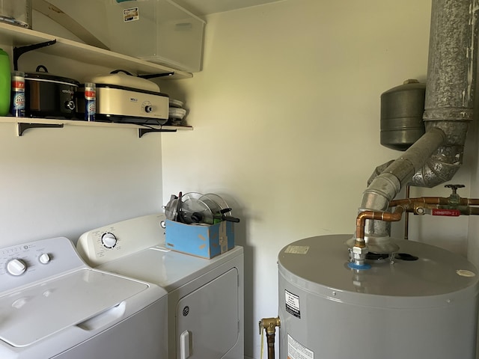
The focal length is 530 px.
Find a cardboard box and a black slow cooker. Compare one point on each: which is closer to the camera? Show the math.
Cardboard box: pixel (200, 238), depth ~ 318.3 cm
Black slow cooker: pixel (49, 95), depth ~ 269.4 cm
Compare the depths: 269.4 < 318.3
Closer to the camera: black slow cooker
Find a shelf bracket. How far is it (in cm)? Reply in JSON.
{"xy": [35, 126], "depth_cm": 291.1}
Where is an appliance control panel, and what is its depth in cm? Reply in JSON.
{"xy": [121, 238], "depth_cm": 323.8}
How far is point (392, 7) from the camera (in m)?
3.04
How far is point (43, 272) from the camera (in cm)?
279.5
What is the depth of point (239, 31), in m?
3.51
